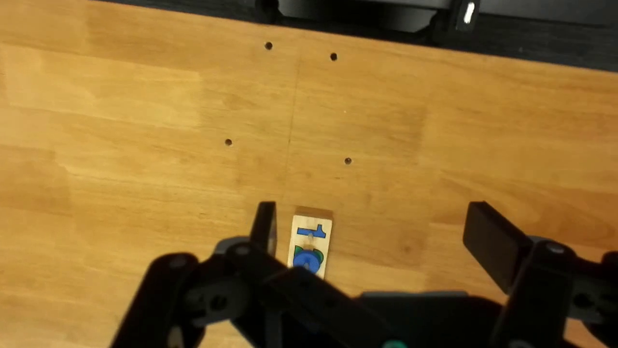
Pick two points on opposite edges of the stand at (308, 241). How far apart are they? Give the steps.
Actual size: about 5.2 cm
Edges: (290, 239), (328, 245)
Apparent size = sqrt((328 - 290)^2 + (245 - 239)^2) = 38 px
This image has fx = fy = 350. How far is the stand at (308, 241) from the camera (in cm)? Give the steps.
Distance = focal length * actual size / apparent size = 350 * 5.2 / 38 = 47.9 cm
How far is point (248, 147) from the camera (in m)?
0.459
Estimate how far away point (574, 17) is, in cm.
38.3
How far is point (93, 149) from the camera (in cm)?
48.0
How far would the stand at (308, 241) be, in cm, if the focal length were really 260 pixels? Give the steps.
Distance = focal length * actual size / apparent size = 260 * 5.2 / 38 = 35.6 cm
